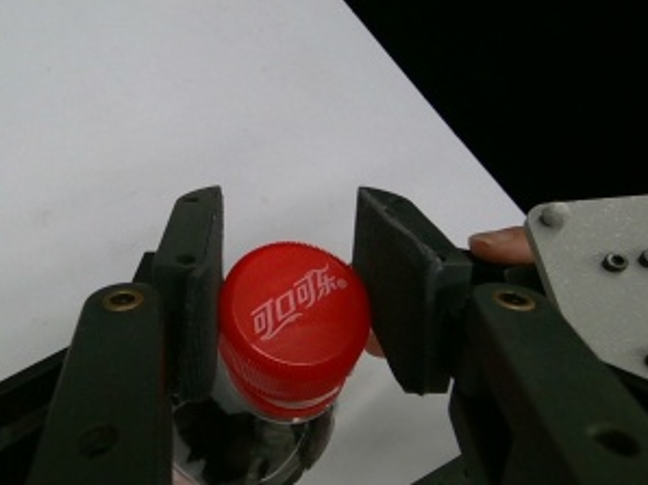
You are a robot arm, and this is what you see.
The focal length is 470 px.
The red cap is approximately 3 centimetres in width.
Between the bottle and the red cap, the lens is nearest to the red cap.
